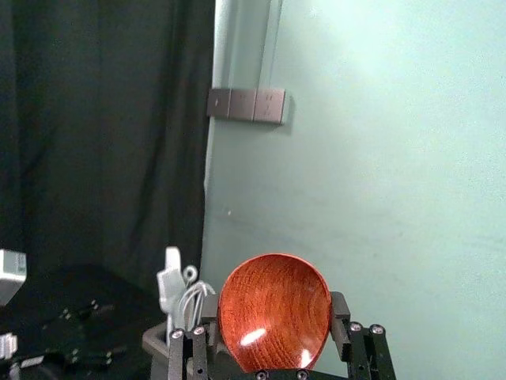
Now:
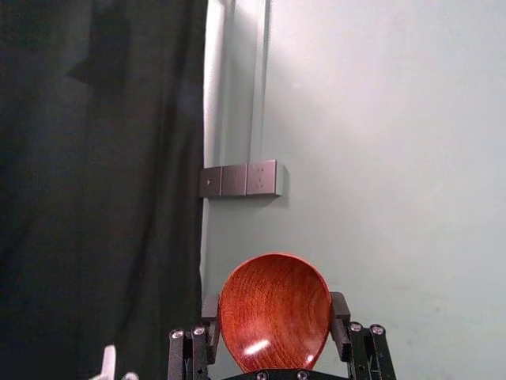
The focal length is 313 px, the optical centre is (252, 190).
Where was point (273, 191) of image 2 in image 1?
[279, 120]
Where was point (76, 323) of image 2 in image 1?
[98, 220]
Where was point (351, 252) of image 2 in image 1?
[340, 181]
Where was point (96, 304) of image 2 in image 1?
[114, 205]
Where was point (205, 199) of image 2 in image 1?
[212, 117]
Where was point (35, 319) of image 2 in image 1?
[65, 214]
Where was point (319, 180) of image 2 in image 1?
[323, 114]
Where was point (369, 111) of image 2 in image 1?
[380, 53]
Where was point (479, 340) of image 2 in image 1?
[425, 257]
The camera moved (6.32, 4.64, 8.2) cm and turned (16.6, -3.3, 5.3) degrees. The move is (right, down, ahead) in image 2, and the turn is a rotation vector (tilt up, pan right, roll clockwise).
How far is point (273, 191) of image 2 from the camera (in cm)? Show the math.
Same point in image 1: (279, 120)
Lens distortion: small
Without the rotation = (279, 120) rotated by (-16.6, 3.3, -5.3) degrees = (294, 209)
Parallax in x = 294 - 273 = 21 px
Pixels from centre = 294 - 252 = 42 px
Depth = (focal length × move right - pixels from centre × move ahead) / parallax = (313 × 6.32 - 42 × 8.2) / 21 = (1978.16 - 344.4) / 21 = 1633.76 / 21 = 77.8 cm
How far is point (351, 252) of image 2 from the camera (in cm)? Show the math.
Same point in image 1: (340, 181)
Lens distortion: small
Without the rotation = (340, 181) rotated by (-16.6, 3.3, -5.3) degrees = (366, 265)
Parallax in x = 366 - 351 = 15 px
Pixels from centre = 366 - 252 = 114 px
Depth = (focal length × move right - pixels from centre × move ahead) / parallax = (313 × 6.32 - 114 × 8.2) / 15 = (1978.16 - 934.8) / 15 = 1043.36 / 15 = 69.6 cm
